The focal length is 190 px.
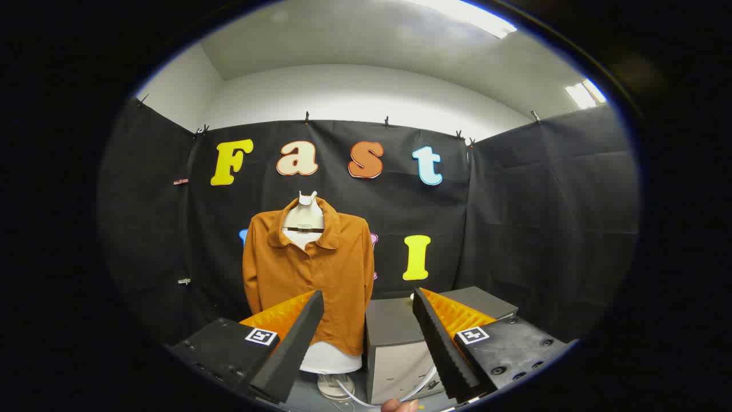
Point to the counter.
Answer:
(309, 394)

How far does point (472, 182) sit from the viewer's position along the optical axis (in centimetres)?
113.4

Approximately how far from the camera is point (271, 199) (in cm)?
89.7

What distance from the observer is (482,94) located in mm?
1379

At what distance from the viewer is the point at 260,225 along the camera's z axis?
1.747ft

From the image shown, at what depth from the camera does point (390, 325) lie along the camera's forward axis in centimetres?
48.5

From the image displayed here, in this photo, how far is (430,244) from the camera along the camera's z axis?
1.067m

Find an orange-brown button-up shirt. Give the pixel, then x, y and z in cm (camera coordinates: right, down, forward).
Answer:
(309, 269), at (-19.2, 19.7, 53.5)

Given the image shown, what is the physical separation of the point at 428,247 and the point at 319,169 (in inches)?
31.81

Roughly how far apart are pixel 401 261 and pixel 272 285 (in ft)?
2.375

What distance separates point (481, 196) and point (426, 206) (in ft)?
1.311

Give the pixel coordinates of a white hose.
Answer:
(420, 386)

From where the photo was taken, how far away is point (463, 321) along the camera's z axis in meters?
0.084

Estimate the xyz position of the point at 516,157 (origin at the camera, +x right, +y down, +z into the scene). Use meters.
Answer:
(0.853, -0.381, 0.804)

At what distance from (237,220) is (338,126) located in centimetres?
86.3

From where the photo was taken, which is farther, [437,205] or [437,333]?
[437,205]

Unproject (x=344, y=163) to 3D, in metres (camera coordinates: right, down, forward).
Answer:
(-0.150, -0.322, 1.017)

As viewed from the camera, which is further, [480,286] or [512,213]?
[480,286]

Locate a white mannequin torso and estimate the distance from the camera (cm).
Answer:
(305, 216), 57.3 cm

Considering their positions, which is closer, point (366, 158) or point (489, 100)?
point (366, 158)

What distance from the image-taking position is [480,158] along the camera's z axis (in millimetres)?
1096
